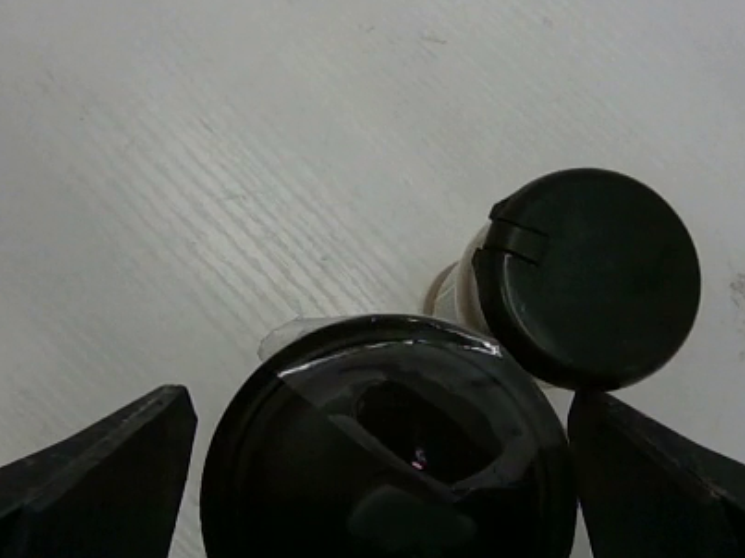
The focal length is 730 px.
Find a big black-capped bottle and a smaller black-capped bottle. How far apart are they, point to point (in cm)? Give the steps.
Big black-capped bottle: at (387, 525), depth ≈ 11.1 cm
Smaller black-capped bottle: at (590, 276), depth ≈ 12.8 cm
Difference in the image plane ≈ 5.3 cm
Depth difference = 12.8 - 11.1 = 1.7 cm
Distance = √(difference in the image plane² + depth difference²) = √(5.3² + 1.7²) = 5.6 cm
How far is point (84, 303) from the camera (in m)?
0.223
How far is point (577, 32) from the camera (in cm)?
24.3
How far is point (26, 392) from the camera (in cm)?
21.9
